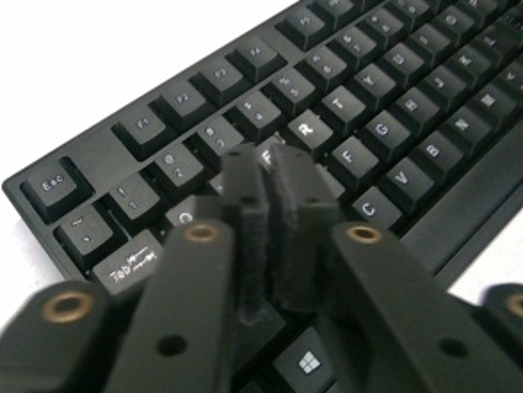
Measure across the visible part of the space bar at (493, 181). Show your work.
Physical size ≈ 1.7 cm
Endpoints: (475, 163), (508, 196)
Size in pixels = √((508 − 475)² + (196 − 163)²) = 47 px
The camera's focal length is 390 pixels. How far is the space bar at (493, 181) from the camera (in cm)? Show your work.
Depth = focal length × physical size / size in pixels = 390 × 1.7 / 47 = 14.1 cm
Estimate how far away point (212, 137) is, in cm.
14.0
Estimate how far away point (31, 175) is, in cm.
13.1
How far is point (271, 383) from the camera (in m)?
0.114
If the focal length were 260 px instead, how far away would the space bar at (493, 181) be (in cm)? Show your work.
Depth = focal length × physical size / size in pixels = 260 × 1.7 / 47 = 9.4 cm
